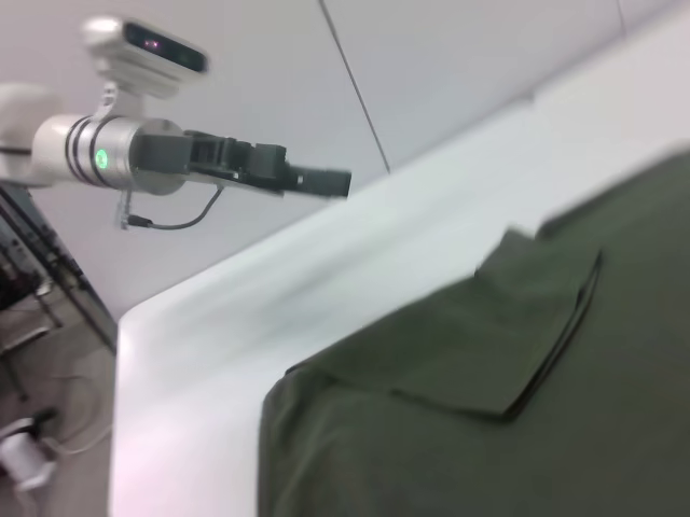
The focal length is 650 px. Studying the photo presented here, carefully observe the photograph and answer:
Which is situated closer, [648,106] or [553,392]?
[553,392]

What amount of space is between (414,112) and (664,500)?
656mm

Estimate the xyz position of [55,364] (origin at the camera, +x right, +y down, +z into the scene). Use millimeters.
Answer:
(-1135, 401, 2531)

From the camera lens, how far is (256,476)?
448mm

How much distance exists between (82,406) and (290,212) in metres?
1.582

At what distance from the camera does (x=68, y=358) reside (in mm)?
2548

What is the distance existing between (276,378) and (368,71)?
46.4cm

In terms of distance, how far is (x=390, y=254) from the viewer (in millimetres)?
670

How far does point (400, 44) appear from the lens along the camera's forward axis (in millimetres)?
848

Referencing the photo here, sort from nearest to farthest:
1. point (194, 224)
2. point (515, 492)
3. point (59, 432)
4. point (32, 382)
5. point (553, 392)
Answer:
point (515, 492)
point (553, 392)
point (194, 224)
point (59, 432)
point (32, 382)

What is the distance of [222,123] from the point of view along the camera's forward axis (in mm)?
810

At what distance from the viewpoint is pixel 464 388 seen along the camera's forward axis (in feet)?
1.426

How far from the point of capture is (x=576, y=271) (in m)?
0.502

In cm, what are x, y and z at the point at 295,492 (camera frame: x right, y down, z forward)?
(-3.4, 14.5, 40.9)

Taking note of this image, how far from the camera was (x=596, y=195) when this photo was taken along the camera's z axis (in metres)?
0.598

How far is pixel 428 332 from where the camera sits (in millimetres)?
506

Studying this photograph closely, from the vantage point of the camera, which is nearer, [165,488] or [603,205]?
[165,488]

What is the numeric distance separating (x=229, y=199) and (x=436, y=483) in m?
0.551

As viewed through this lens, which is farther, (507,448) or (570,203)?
(570,203)

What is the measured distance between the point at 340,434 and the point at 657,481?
0.195 m

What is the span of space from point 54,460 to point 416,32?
5.512 feet

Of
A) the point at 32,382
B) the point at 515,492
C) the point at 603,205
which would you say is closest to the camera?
the point at 515,492

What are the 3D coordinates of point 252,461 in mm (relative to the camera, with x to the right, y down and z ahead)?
(-70, 142, 464)
